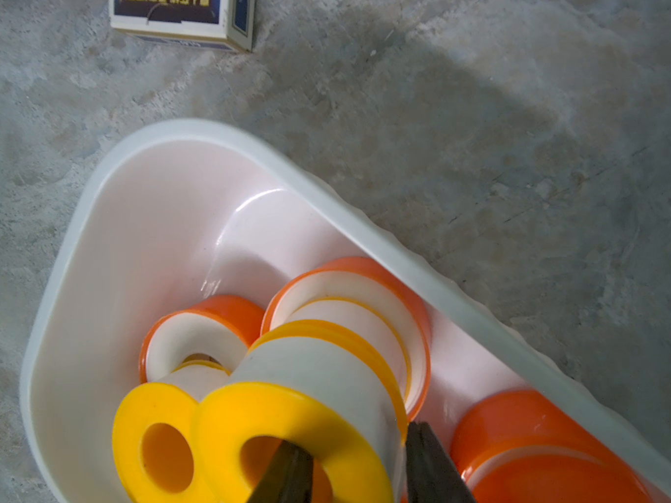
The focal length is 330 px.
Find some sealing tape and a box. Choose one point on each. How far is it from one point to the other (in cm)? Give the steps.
Sealing tape: at (216, 328), depth ~ 14.7 cm
Box: at (183, 2), depth ~ 13.5 cm
Offset across the image ~ 12.6 cm
Depth offset = 14.7 - 13.5 = 1.2 cm
Total distance = sqrt(offset across the image**2 + depth offset**2) = sqrt(12.6**2 + 1.2**2) = 12.7 cm
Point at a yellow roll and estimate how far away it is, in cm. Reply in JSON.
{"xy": [167, 488], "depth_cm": 13.6}
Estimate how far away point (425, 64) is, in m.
0.132
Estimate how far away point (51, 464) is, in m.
0.133
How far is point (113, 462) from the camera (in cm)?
14.8
